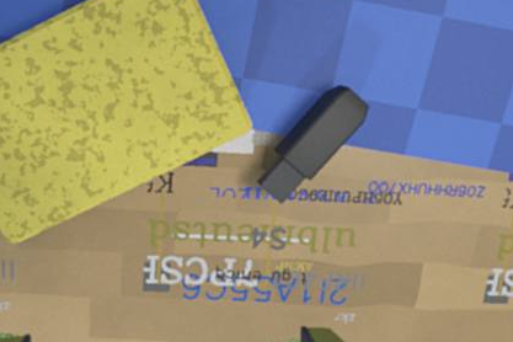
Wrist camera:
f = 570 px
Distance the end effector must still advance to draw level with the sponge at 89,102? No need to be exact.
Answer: About 11 cm.
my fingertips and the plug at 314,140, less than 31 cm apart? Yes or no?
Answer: Yes.
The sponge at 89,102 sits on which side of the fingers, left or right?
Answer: Left.
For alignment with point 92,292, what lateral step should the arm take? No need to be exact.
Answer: 3 cm to the left.
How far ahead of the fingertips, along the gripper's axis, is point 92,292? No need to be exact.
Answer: About 14 cm.
